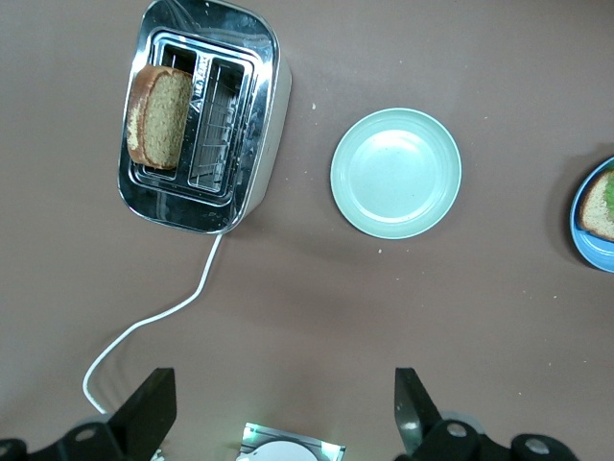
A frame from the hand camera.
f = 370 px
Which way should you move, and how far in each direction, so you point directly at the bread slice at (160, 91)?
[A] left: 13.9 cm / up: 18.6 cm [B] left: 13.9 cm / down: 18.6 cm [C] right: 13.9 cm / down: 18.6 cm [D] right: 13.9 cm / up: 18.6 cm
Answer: A
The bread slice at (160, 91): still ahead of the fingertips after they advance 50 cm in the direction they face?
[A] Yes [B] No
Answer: B
